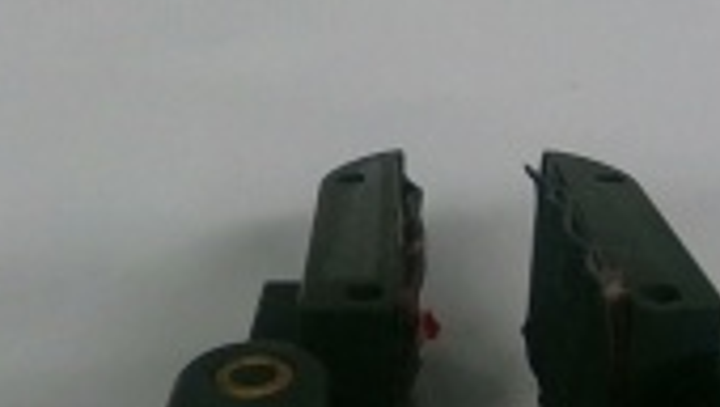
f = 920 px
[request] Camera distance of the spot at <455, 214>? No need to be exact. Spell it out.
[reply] five inches
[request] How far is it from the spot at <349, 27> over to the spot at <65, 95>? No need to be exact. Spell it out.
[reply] two inches
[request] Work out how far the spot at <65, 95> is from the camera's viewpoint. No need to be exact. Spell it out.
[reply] five inches
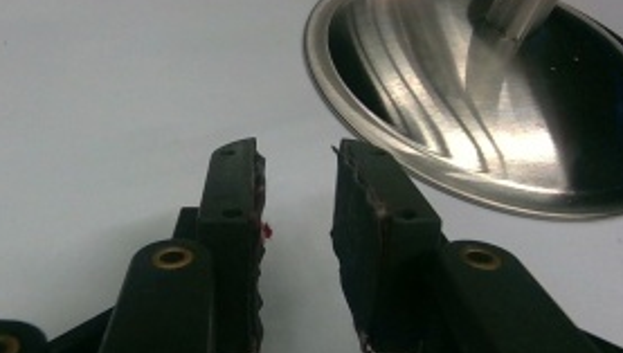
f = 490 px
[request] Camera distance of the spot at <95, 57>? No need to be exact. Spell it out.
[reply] seven inches
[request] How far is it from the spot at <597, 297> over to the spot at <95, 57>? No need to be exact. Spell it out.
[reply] seven inches
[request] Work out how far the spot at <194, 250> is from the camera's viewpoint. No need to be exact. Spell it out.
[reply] three inches
